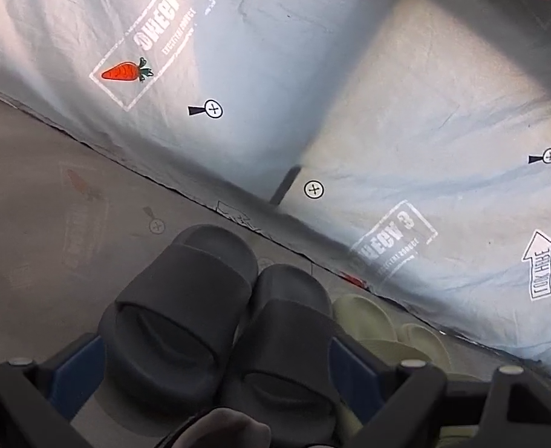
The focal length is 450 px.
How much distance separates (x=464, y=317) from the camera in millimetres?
727

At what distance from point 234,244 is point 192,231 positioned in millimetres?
52

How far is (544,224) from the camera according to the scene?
64.6 cm

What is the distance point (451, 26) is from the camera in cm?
53.4

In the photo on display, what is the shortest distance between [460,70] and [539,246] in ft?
1.051

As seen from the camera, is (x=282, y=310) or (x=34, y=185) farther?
(x=34, y=185)

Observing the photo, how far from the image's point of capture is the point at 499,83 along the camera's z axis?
0.558 metres

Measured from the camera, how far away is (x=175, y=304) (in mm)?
358

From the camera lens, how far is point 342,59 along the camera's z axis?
568mm

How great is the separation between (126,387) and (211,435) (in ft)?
0.309

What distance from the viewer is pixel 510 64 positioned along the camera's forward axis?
544 mm

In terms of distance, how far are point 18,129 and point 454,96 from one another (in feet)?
1.974

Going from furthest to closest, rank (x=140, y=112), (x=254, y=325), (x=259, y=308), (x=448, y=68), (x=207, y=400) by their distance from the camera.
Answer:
(x=140, y=112)
(x=448, y=68)
(x=259, y=308)
(x=254, y=325)
(x=207, y=400)

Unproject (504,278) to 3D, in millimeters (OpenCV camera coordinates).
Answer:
(387, 89, 691)

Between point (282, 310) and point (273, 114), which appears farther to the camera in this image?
point (273, 114)

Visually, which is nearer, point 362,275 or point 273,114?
point 273,114

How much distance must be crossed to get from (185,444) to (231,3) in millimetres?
510

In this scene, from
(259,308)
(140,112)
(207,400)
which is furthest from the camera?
(140,112)

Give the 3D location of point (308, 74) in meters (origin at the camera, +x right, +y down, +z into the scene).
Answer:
(0.046, -0.197, 0.582)

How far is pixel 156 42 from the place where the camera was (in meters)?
0.595

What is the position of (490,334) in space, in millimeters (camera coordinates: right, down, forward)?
(391, 193, 734)

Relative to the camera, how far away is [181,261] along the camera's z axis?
1.288 ft

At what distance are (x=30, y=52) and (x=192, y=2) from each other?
10.33 inches
